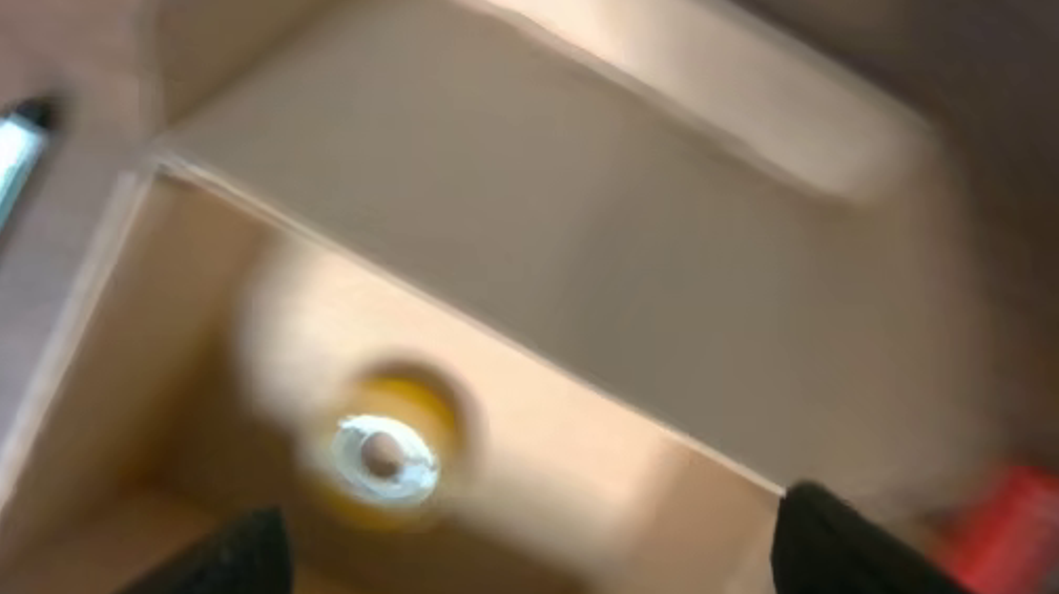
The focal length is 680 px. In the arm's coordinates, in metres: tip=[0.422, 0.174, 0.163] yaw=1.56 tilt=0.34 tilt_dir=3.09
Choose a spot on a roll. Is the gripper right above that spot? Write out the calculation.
Roll: pixel (385, 450)
Going straight down, the gripper lands at: (510, 351)
Error right in the image ≈ -0.050 m
Error up in the image ≈ -0.040 m
Image right, in the arm's axes = (cos(yaw), sin(yaw)) = (cos(1.56), sin(1.56)) = (0.011, 1.000)
Image up, in the arm's axes = (-sin(yaw), cos(yaw)) = (-1.000, 0.011)
Move = error right × image right + error up × image up = -0.050 × (0.011, 1.000) + (-0.040) × (-1.000, 0.011) = (0.039, -0.050) m
Goal = tip + move = (0.422, 0.174) + (0.039, -0.050) = (0.461, 0.124) m
Distance to move = √(0.039² + (-0.050)²) = 0.063 m
Lined up (within 0.02 m)? 0.063 ≥ 0.02, so no
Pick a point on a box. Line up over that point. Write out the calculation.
Box: pixel (480, 202)
Going straight down, the gripper lands at: (510, 351)
Error right in the image ≈ -0.009 m
Error up in the image ≈ 0.055 m
Image right, in the arm's axes = (cos(yaw), sin(yaw)) = (cos(1.56), sin(1.56)) = (0.011, 1.000)
Image up, in the arm's axes = (-sin(yaw), cos(yaw)) = (-1.000, 0.011)
Move = error right × image right + error up × image up = -0.009 × (0.011, 1.000) + 0.055 × (-1.000, 0.011) = (-0.055, -0.008) m
Goal = tip + move = (0.422, 0.174) + (-0.055, -0.008) = (0.367, 0.166) m
Distance to move = √((-0.055)² + (-0.008)²) = 0.056 m
Lined up already (within 0.02 m)? 0.056 ≥ 0.02, so no
